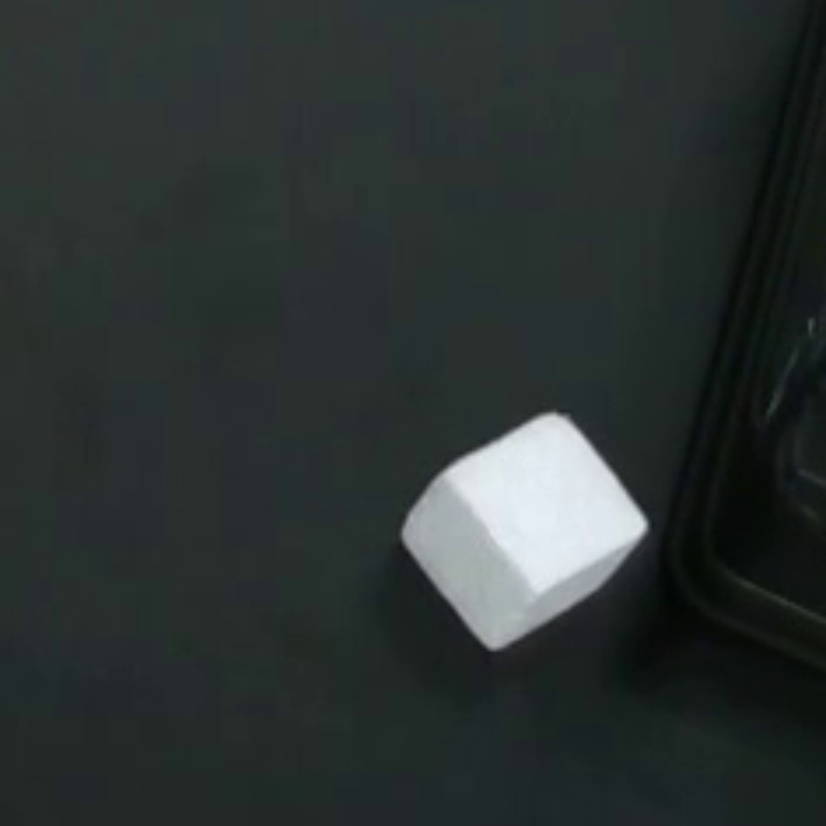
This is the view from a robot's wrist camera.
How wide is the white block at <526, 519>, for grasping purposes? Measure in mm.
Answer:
45 millimetres
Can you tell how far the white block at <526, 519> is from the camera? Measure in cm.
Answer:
44.8 centimetres
